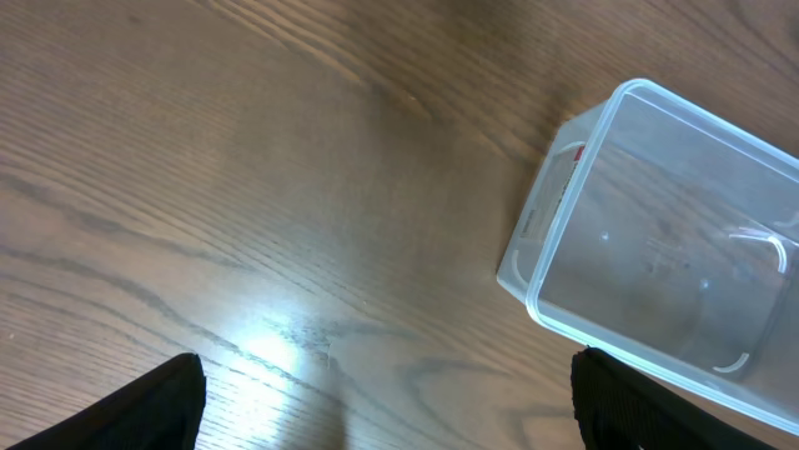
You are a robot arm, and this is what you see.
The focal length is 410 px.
In the direction the fingers point, how far is the container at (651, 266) ahead of the jaws in centimeters? Roughly is fine.
Close to 26 centimeters.
How far across, left or right, is the container from the jaws in centimeters? Roughly is fine.
For the container: 24 centimeters right.
